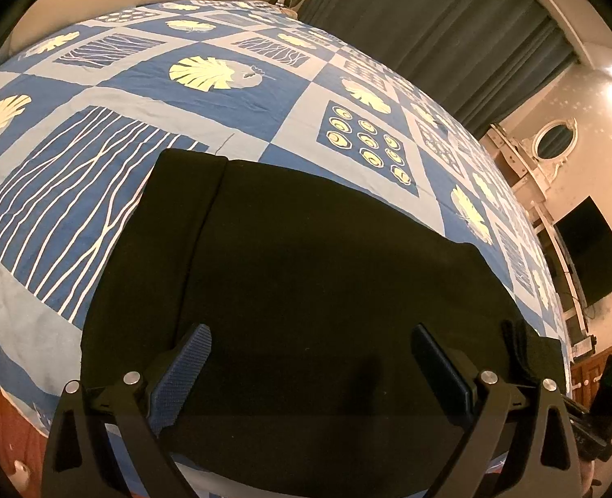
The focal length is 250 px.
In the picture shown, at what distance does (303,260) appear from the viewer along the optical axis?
137 millimetres

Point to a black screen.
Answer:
[591,250]

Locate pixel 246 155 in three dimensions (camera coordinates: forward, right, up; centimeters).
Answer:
(18.8, -4.8, 7.5)

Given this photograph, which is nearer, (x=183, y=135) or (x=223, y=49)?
(x=183, y=135)

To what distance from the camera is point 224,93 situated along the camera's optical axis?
0.230 metres

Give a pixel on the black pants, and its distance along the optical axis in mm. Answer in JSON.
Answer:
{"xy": [318, 267], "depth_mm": 139}

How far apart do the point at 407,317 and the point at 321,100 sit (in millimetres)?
324

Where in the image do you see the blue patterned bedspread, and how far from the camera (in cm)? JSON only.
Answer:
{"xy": [146, 104], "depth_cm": 17.0}

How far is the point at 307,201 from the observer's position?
157 mm

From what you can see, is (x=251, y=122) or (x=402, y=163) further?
(x=402, y=163)

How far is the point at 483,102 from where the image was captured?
2.072m

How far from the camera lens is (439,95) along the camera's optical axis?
2202mm

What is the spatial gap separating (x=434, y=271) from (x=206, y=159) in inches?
7.40

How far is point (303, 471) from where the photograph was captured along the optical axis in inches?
3.06

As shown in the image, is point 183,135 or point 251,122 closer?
point 183,135

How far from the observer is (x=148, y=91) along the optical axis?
180 mm

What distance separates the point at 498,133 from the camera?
80.70 inches

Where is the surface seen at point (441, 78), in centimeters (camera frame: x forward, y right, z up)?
(203.5, 152.0, 195.1)

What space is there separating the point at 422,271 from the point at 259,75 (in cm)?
33.1

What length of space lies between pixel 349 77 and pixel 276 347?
617 mm
